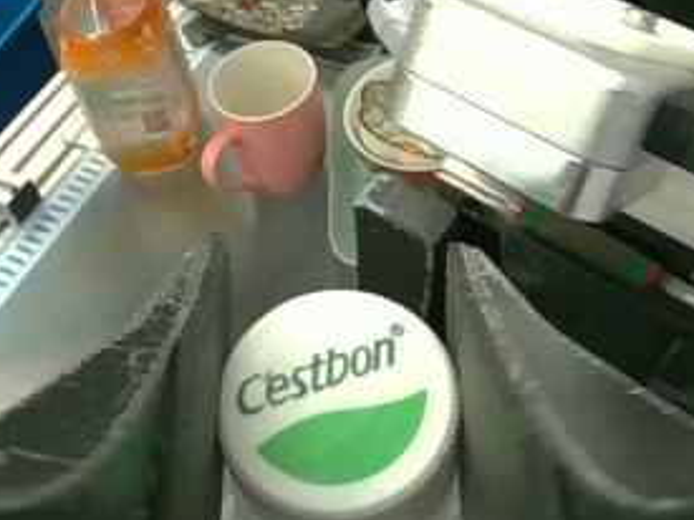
How much depth separates the spot at (349, 326) from the spot at (114, 117)?
(1) 633 mm
(2) 2439 mm
(3) 1242 mm
(1)
Say the depth of the spot at (66, 382).
(1) 578 mm
(2) 174 mm
(3) 317 mm
(4) 95 mm
(4)
Given the spot at (301, 501) and the spot at (135, 233), return the one farther from the camera.
(1) the spot at (301, 501)
(2) the spot at (135, 233)
(2)
How far are the spot at (66, 382) and the spot at (556, 1) from each other?
(1) 143 mm
(2) 207 mm
(3) 98 mm
(4) 300 mm
(3)
So how far away from us is the spot at (152, 31) in this picture?
(1) 1188 mm
(2) 443 mm
(3) 1946 mm
(4) 725 mm
(4)
From this vantage point, how far off is the spot at (556, 1)?
(1) 83 mm
(2) 153 mm
(2)
need distance the spot at (349, 326) to the spot at (135, 233)
(1) 686 mm
(2) 483 mm
(1)
